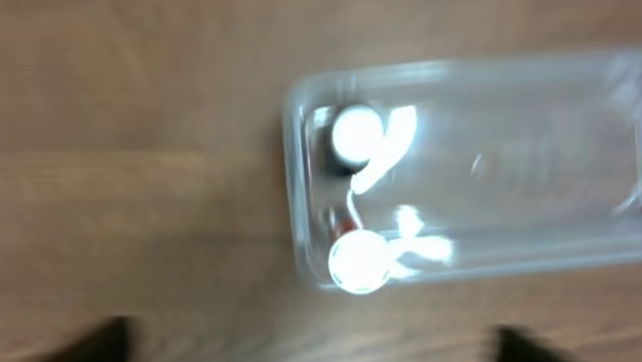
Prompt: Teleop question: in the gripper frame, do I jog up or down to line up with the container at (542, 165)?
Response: It's down.

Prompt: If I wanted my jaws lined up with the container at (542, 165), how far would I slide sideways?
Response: It's 19.6cm right.

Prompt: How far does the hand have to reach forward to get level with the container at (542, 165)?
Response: About 25.8cm along the axis.

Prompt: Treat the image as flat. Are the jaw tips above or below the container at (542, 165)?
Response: The jaw tips appear below the container at (542, 165) in the image.

